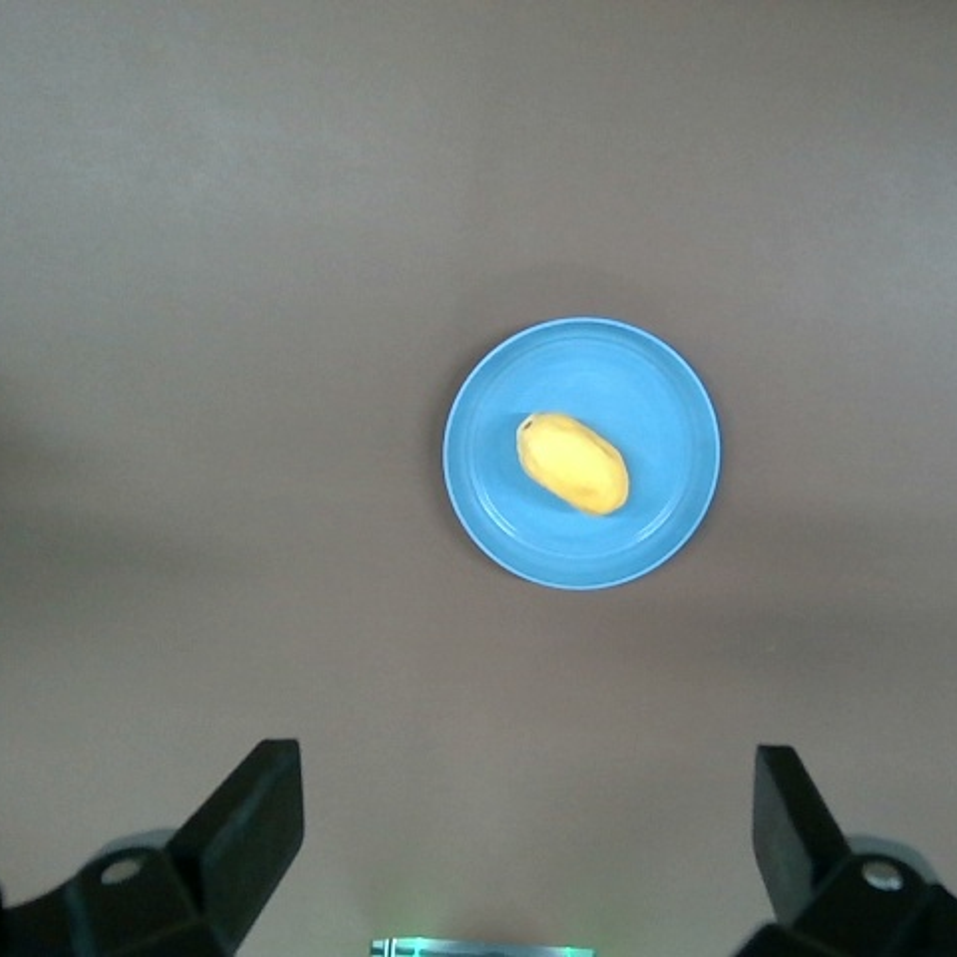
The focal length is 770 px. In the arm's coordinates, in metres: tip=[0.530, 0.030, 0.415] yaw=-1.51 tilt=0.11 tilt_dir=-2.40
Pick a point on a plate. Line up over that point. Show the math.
Plate: at (595, 369)
Spot straight below the gripper: (527, 463)
Error right in the image: about 0.050 m
Error up in the image: about 0.060 m
Image right, in the arm's axes = (cos(yaw), sin(yaw)) = (cos(-1.51), sin(-1.51)) = (0.061, -0.998)
Image up, in the arm's axes = (-sin(yaw), cos(yaw)) = (0.998, 0.061)
Move = error right * image right + error up * image up = 0.050 * (0.061, -0.998) + 0.060 * (0.998, 0.061) = (0.063, -0.046) m
Target = tip + move = (0.530, 0.030) + (0.063, -0.046) = (0.593, -0.016) m
Length of the move = sqrt(0.063^2 + (-0.046)^2) = 0.078 m
Lined up already (within 0.02 m)? 0.078 >= 0.02, so no
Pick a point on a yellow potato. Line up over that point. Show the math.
Yellow potato: at (565, 457)
Spot straight below the gripper: (527, 463)
Error right in the image: about 0.025 m
Error up in the image: about 0.004 m
Image right, in the arm's axes = (cos(yaw), sin(yaw)) = (cos(-1.51), sin(-1.51)) = (0.061, -0.998)
Image up, in the arm's axes = (-sin(yaw), cos(yaw)) = (0.998, 0.061)
Move = error right * image right + error up * image up = 0.025 * (0.061, -0.998) + 0.004 * (0.998, 0.061) = (0.006, -0.025) m
Target = tip + move = (0.530, 0.030) + (0.006, -0.025) = (0.536, 0.005) m
Length of the move = sqrt(0.006^2 + (-0.025)^2) = 0.026 m
Lined up already (within 0.02 m)? 0.026 >= 0.02, so no
